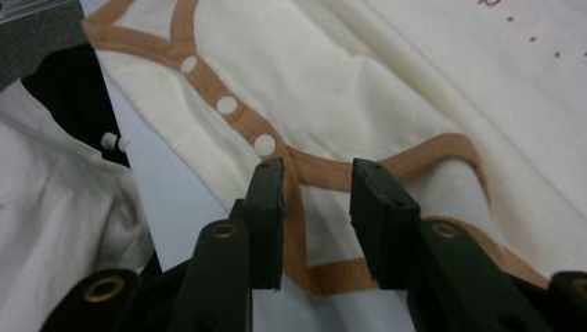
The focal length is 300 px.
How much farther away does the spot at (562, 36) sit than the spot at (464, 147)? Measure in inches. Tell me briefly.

Just about 1.5 in.

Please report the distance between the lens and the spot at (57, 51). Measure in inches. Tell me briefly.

Looks like 9.7 in.

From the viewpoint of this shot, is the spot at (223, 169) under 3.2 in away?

No.

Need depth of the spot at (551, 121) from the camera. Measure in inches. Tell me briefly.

Somewhere near 5.2 in.

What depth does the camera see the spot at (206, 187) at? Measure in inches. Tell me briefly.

About 4.7 in.

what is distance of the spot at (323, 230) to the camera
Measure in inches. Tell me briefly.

It's roughly 4.2 in from the lens.

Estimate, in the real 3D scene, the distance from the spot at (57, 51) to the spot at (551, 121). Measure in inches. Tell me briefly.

It comes to 13.3 in.

